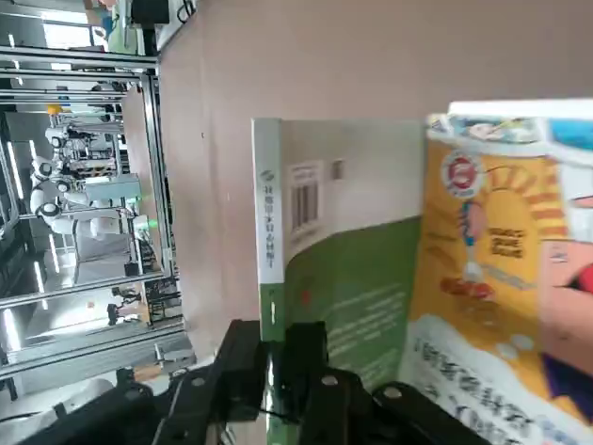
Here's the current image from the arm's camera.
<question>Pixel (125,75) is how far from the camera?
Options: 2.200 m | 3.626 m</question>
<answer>2.200 m</answer>
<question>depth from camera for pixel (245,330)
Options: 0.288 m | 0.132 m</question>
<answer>0.132 m</answer>
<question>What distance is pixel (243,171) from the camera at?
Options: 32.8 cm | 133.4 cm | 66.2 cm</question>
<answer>66.2 cm</answer>
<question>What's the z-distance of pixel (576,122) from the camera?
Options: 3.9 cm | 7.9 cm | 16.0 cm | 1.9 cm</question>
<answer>16.0 cm</answer>
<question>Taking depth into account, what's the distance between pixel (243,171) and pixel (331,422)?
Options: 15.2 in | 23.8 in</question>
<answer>23.8 in</answer>
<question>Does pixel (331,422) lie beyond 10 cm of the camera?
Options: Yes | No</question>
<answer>No</answer>
